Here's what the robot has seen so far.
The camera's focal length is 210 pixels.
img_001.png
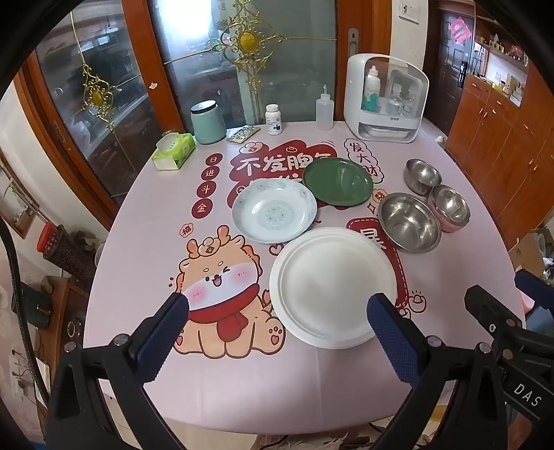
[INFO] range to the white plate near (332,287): 0.364 meters
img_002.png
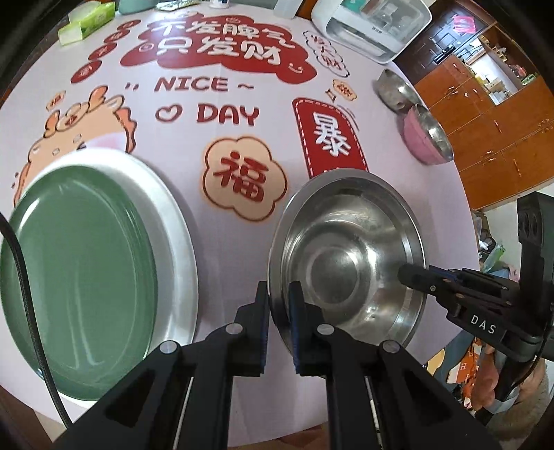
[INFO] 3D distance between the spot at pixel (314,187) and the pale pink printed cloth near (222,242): 0.088 meters
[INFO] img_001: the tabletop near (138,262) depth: 0.426 meters
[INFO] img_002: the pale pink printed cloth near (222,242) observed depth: 0.172 meters
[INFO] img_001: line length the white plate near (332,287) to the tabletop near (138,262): 0.431 meters
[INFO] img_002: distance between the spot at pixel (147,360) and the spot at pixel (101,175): 0.130 meters
